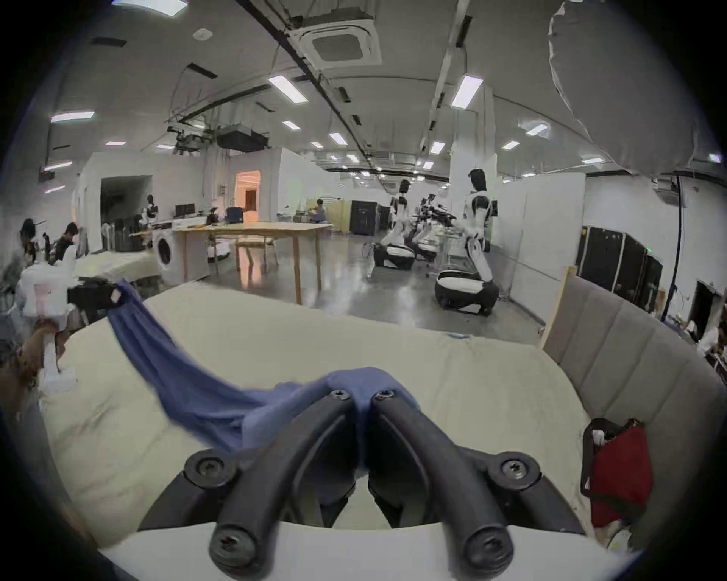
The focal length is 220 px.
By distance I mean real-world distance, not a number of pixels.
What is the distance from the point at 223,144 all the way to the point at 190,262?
5.356 metres

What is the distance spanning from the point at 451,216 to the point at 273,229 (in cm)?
161.4

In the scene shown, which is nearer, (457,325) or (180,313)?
(180,313)

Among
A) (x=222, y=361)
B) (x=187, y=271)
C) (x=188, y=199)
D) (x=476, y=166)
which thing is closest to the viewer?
(x=222, y=361)

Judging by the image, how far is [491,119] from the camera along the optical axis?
378.1 centimetres

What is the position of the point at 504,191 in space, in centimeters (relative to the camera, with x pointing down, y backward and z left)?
(-155.6, -266.4, -221.5)

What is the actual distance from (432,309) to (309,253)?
3222 millimetres

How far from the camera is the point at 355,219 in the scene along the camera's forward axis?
25.697 ft

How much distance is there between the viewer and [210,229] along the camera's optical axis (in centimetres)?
167.9

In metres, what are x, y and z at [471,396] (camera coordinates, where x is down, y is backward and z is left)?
(0.290, -0.494, -0.295)

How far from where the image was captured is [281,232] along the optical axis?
64.15 inches

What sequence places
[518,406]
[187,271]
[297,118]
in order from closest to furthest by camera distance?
[518,406]
[187,271]
[297,118]

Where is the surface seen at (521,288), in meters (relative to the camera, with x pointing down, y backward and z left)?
(-0.037, -2.352, -2.091)

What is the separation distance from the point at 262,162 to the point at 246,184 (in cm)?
112.5

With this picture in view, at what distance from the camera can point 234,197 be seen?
20.462ft

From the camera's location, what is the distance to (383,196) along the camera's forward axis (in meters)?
7.513

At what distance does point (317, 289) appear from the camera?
2.469m

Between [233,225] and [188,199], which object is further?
[188,199]

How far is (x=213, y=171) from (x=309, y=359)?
8082 mm

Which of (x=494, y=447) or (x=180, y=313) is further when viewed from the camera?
(x=180, y=313)

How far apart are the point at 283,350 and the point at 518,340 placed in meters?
1.984

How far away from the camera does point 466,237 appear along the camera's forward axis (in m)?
2.050

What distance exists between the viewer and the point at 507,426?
381 mm
